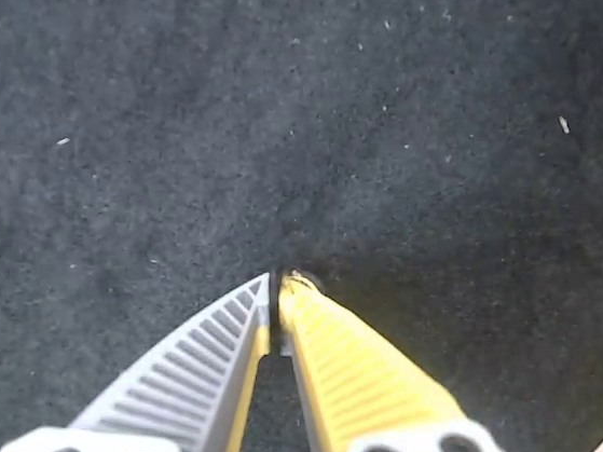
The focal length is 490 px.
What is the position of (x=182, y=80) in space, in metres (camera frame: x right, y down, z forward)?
(-0.027, -0.034, 0.113)

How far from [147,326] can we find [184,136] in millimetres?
50

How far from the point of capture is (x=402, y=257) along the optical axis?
0.409 ft

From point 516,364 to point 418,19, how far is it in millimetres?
92

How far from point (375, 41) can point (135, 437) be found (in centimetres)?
9.3

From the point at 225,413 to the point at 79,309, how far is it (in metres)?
0.059

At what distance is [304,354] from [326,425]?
1.9 centimetres

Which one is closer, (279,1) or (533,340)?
(279,1)

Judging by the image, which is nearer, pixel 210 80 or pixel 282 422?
pixel 210 80

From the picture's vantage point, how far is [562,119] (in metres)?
0.117

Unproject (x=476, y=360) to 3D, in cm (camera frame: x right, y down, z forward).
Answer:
(4.7, 3.6, 13.3)

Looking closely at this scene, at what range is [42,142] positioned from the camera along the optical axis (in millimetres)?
116

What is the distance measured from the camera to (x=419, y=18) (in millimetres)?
111

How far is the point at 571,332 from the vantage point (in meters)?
0.131

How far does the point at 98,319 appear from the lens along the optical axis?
0.127 m

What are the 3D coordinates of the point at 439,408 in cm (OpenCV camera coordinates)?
(2.3, 3.0, 8.3)

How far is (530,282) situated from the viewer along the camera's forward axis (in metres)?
0.127

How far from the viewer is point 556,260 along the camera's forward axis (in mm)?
126

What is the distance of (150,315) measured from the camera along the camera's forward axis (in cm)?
12.7

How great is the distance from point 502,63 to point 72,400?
5.44 inches
